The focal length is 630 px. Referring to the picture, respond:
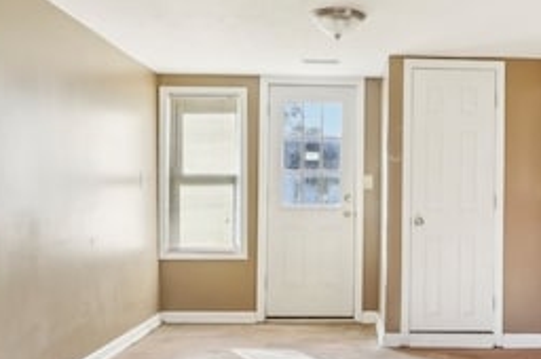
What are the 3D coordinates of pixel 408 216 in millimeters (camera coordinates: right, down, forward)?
(1066, 283, 4707)

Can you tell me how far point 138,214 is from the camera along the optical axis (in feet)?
17.4

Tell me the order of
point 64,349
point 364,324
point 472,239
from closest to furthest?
point 64,349 → point 472,239 → point 364,324

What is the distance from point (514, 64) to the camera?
4.64m

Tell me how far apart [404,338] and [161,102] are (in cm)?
298

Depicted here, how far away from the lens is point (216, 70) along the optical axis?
5697 millimetres

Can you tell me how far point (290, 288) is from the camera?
229 inches

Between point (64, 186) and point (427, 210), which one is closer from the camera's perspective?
point (64, 186)

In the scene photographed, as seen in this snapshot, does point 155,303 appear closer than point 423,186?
No

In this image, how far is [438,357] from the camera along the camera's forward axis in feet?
14.0

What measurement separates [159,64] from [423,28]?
2.37 metres

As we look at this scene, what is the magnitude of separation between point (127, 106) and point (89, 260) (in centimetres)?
135

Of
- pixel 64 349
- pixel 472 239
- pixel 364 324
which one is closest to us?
pixel 64 349

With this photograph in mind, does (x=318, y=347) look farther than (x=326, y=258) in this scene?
No

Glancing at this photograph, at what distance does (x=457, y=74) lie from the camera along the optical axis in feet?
15.4

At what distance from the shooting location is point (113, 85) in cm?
478

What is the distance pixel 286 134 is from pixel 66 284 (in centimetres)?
256

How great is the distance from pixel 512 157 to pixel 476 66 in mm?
742

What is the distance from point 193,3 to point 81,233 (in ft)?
5.13

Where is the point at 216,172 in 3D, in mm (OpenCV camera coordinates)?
(-447, -57, 5947)

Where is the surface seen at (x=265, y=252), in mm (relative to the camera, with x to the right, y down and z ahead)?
(-14, 666, 5799)

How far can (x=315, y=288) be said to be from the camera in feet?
19.0

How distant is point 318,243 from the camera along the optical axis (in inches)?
228
